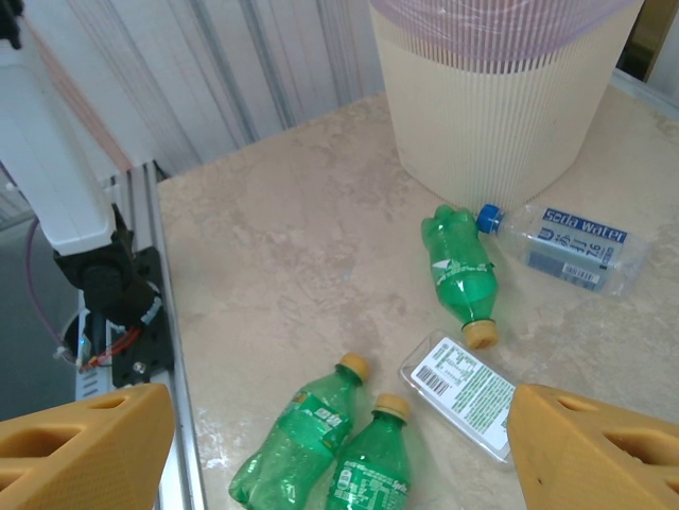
Operator: I want to know how far the bin at (490, 122) is from the camera. Give it in centimeters.
Robot: 40.2 centimetres
Operator: Of the spot at pixel (377, 454) and the spot at pixel (343, 89), which one is farther from the camera?
Robot: The spot at pixel (343, 89)
Operator: How far from the camera would you say the spot at pixel (387, 149) is in centimeters?
Robot: 63.4 centimetres
Operator: Compare the depth of the spot at pixel (487, 408) and the spot at pixel (37, 247). Which is farther?
Robot: The spot at pixel (37, 247)
